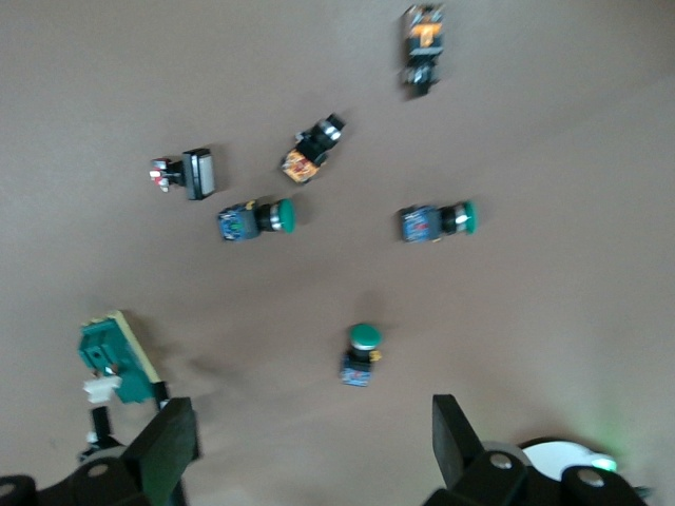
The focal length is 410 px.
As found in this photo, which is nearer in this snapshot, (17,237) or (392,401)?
(17,237)

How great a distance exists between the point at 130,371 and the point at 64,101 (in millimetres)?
317

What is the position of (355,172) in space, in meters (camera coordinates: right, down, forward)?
(0.017, -0.090, 0.448)

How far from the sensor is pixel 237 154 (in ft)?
1.44

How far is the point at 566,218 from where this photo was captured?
0.47 meters

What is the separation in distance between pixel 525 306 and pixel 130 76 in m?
0.52

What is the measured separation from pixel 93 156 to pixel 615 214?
23.28 inches

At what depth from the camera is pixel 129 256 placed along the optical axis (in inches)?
19.03

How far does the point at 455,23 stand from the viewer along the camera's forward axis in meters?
0.39

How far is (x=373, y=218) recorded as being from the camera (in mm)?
469

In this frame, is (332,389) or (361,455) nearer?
(332,389)

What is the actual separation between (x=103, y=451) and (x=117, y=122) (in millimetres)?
366

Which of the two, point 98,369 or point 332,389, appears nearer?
point 98,369

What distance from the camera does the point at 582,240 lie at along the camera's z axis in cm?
48.2

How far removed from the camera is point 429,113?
0.43 m

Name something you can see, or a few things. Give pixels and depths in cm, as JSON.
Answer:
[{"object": "switch", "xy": [112, 357], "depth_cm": 48.2}]

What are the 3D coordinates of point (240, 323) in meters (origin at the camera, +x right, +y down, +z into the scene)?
(-0.126, 0.087, 0.520)

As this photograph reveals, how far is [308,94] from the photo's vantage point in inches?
16.43
